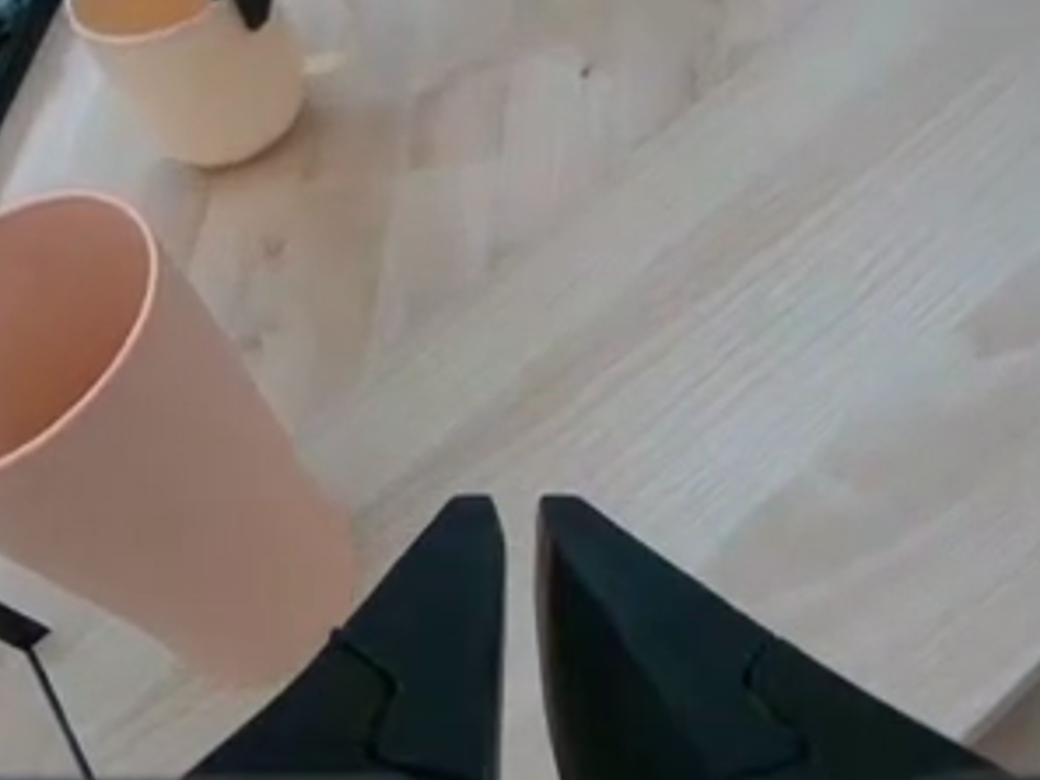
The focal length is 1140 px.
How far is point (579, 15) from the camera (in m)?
0.512
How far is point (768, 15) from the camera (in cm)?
46.8
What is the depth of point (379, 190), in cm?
48.6
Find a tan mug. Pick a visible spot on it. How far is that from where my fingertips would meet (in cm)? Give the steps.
Where the fingertips would meet: at (520, 555), depth ≈ 11.0 cm
Tan mug: at (208, 78), depth ≈ 47.5 cm
Forward = object depth - fingertip depth = 47.5 - 11.0 = 36.5 cm
Right of the fingertips ≈ -9.7 cm
Down from the fingertips ≈ -13.6 cm
Straight-line distance = √(forward² + right² + down²) = √(36.5² + (-9.7)² + (-13.6)²) = 40.1 cm
